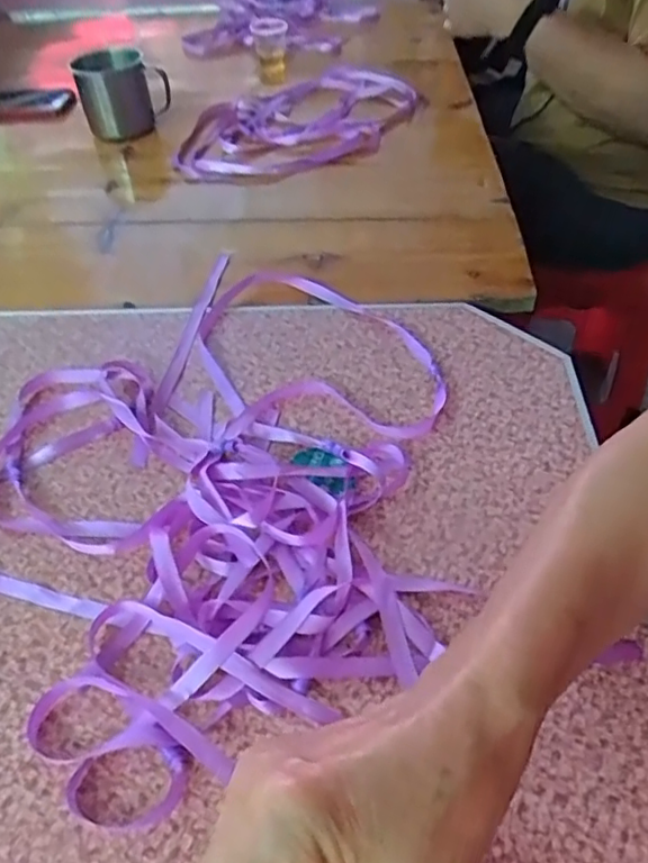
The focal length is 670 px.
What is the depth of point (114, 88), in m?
0.757
